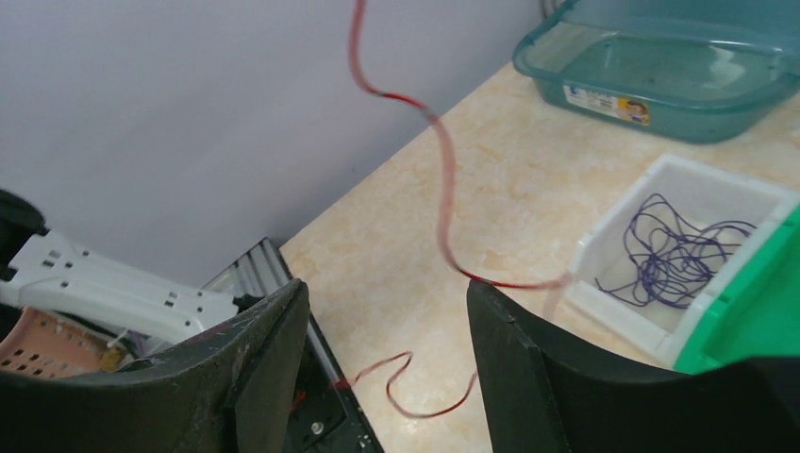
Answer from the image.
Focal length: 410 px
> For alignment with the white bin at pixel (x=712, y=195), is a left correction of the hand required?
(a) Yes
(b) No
(b) No
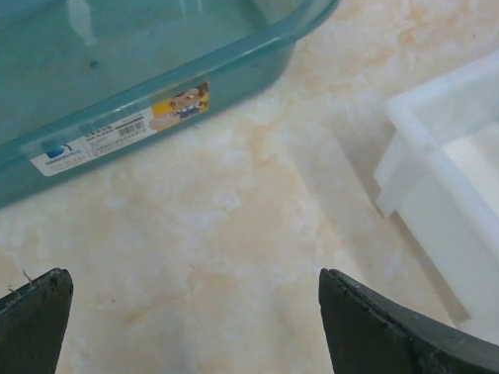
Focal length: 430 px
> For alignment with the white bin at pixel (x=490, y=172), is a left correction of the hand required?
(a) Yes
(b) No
(b) No
